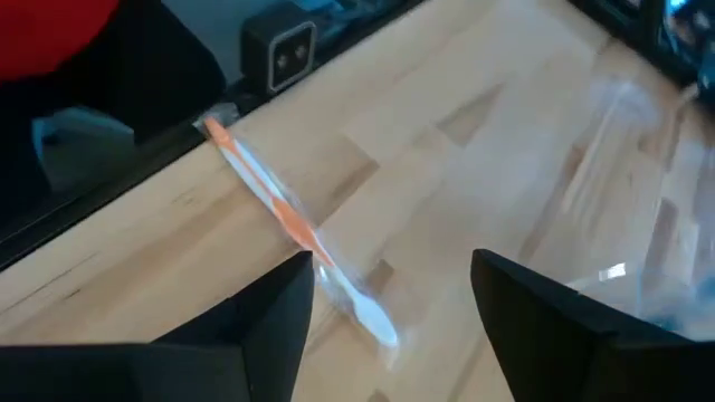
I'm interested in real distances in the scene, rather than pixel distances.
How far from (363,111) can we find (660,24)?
1.413 feet

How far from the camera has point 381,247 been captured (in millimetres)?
238

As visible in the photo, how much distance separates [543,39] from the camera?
0.42 metres

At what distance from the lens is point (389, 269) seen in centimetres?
23.3

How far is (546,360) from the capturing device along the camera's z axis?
7.0 cm

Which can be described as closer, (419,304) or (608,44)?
(419,304)

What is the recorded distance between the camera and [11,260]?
0.17m

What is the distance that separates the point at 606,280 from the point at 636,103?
0.25 meters

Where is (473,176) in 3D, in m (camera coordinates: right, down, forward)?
(0.087, -0.019, 0.291)

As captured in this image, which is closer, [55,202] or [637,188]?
[55,202]

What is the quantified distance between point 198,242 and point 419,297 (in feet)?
0.45

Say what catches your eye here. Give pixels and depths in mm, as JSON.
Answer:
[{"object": "orange-striped handle", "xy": [296, 235], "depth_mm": 224}]

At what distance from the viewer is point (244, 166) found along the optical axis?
0.23 meters

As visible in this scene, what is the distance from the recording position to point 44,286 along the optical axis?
17.4cm

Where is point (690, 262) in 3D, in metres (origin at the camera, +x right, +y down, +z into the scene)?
(0.292, 0.056, 0.320)

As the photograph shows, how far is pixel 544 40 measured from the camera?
0.42 meters

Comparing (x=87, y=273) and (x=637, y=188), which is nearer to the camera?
(x=87, y=273)

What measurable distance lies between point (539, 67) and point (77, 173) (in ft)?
1.37
